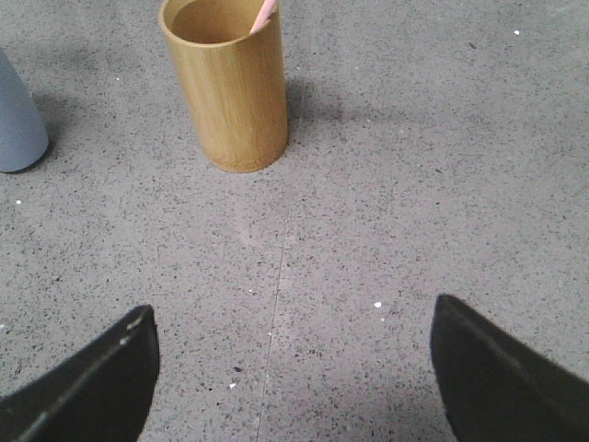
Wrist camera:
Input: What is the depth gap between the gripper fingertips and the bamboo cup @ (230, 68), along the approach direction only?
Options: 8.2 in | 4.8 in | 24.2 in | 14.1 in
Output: 8.2 in
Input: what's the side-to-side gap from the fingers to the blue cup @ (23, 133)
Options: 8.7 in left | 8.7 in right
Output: 8.7 in left
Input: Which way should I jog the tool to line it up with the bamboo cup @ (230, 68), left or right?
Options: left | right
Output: left
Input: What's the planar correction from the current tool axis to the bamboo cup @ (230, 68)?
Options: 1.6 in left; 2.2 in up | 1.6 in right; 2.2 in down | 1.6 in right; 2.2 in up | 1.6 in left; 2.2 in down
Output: 1.6 in left; 2.2 in up
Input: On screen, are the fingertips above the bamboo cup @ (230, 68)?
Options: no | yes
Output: no
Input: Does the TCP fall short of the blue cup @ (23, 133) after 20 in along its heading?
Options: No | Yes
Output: No
